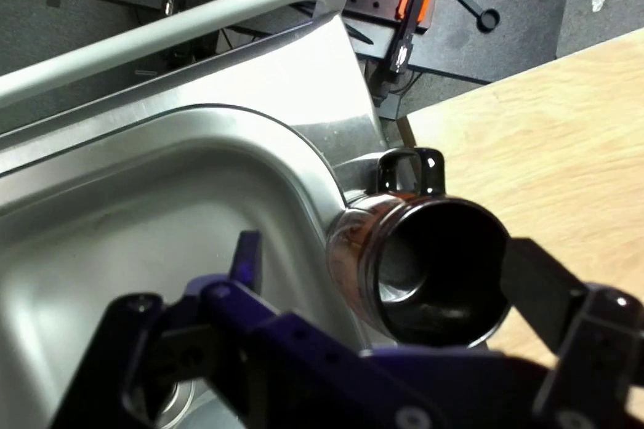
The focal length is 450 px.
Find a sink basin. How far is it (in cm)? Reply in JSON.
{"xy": [114, 220], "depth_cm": 47.4}
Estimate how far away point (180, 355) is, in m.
0.114
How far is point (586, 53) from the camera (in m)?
0.359
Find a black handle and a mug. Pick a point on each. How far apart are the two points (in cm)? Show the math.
Black handle: pixel (431, 159), depth: about 26.9 cm
Mug: pixel (415, 243), depth: about 33.3 cm
Difference across the image: about 5.6 cm
Depth difference = 33.3 - 26.9 = 6.4 cm
Straight-line distance = sqrt(difference across the image^2 + depth difference^2) = sqrt(5.6^2 + 6.4^2) = 8.5 cm
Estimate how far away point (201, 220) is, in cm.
48.1
